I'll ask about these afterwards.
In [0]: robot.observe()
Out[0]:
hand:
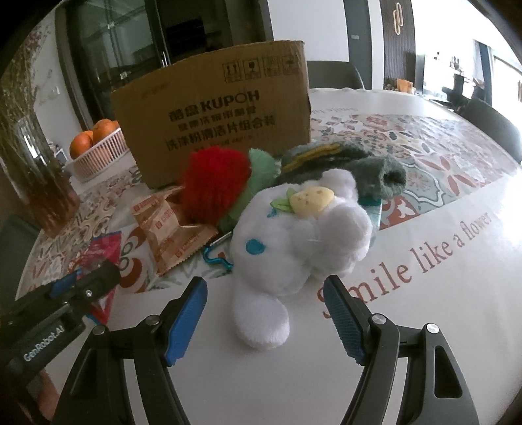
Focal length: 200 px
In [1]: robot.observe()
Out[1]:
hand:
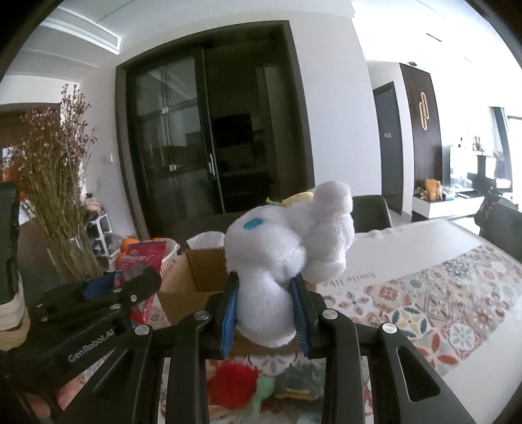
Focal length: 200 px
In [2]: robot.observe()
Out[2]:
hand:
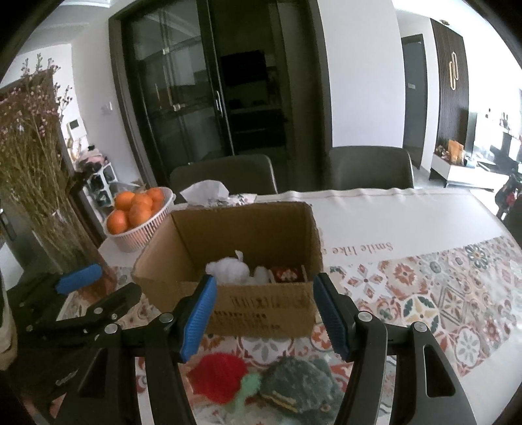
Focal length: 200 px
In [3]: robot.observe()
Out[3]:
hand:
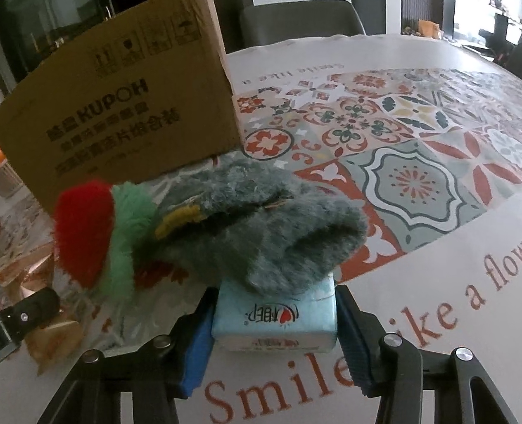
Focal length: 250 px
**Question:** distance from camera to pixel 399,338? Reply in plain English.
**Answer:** Roughly 6.8 centimeters from the viewpoint.

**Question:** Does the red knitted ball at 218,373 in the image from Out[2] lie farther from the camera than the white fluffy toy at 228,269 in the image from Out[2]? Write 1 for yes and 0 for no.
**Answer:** 0

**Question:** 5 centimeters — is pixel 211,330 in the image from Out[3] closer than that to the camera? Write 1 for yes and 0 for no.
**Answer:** 0

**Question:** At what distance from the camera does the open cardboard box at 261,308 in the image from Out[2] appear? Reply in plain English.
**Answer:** Maybe 21.0 centimeters.

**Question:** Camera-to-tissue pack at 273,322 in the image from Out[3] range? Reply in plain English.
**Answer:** Approximately 9.2 centimeters.

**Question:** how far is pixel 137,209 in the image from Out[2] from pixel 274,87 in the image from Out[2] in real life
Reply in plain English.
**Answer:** Estimated: 134.5 centimeters.

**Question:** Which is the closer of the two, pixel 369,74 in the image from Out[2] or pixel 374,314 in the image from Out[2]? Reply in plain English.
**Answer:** Pixel 374,314 in the image from Out[2] is in front.

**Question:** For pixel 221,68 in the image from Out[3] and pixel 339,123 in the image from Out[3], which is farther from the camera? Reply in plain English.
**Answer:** The farther one is pixel 339,123 in the image from Out[3].

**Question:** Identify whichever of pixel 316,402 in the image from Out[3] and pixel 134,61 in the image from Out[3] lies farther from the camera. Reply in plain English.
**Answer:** It's pixel 134,61 in the image from Out[3].

